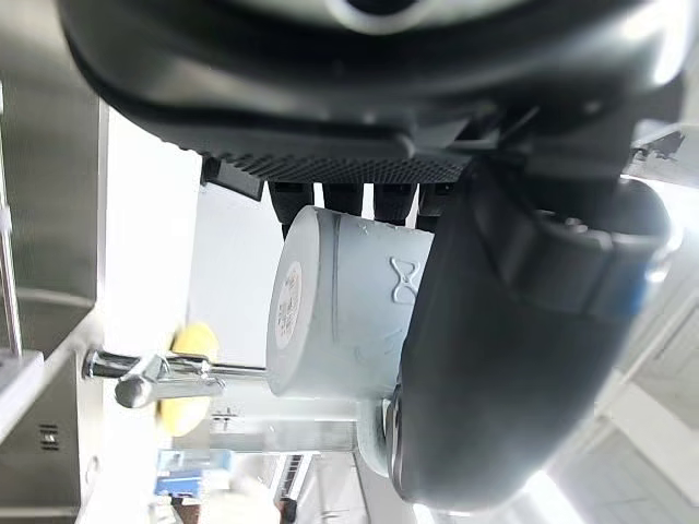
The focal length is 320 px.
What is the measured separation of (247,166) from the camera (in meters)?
0.073

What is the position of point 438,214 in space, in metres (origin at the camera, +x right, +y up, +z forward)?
(0.030, 0.026, 0.134)

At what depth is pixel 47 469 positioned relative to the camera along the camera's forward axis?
15.74 inches

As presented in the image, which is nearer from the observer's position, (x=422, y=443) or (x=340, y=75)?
(x=340, y=75)

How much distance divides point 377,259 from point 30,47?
1.272 ft

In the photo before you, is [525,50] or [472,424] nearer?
[525,50]

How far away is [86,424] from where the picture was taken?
398 millimetres

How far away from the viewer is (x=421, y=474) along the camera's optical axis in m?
0.072

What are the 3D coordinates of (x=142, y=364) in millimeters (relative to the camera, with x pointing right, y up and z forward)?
(-267, -102, 388)

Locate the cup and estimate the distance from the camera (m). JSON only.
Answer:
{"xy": [339, 305], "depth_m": 0.093}

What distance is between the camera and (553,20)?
0.114 ft

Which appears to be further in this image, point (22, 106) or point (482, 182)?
point (22, 106)

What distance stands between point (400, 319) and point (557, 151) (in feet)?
0.200

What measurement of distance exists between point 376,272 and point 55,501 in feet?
2.007

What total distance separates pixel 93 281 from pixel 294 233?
0.377 metres

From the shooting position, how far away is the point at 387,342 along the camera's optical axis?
94 mm

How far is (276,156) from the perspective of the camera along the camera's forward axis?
0.060 meters

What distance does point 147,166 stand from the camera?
440 millimetres
